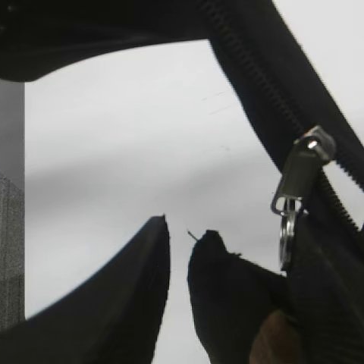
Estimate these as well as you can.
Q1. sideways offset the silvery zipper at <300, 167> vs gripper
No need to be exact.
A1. 18 mm right

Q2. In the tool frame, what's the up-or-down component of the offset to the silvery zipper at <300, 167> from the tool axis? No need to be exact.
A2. 33 mm up

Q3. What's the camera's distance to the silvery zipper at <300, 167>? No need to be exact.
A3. 97 mm

